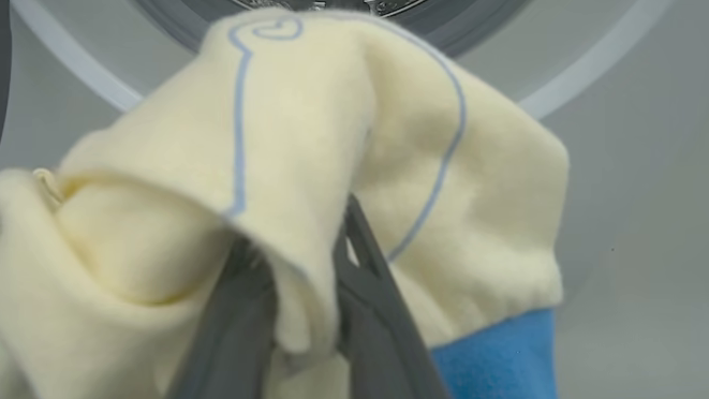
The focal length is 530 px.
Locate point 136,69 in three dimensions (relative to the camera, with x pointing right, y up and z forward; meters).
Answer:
(-0.172, 0.102, 0.395)

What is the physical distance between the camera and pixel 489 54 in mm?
385

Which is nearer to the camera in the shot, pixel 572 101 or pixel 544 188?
pixel 544 188

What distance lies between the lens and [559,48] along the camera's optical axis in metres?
0.376

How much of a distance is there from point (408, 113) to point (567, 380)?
1.858ft

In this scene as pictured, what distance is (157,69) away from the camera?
1.299ft

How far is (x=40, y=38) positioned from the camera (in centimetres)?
35.7

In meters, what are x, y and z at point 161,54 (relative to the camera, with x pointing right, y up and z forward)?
(-0.148, 0.111, 0.386)

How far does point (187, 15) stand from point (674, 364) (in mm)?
610

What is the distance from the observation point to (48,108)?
405mm

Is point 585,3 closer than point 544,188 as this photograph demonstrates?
No

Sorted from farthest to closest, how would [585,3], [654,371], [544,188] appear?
[654,371] > [585,3] > [544,188]

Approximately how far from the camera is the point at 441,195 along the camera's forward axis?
11.6 cm

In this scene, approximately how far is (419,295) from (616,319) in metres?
0.612

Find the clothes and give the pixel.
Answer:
[285,183]

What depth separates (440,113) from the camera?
10.8 centimetres

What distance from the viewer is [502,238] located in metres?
0.123

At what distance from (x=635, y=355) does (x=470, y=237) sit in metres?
0.593
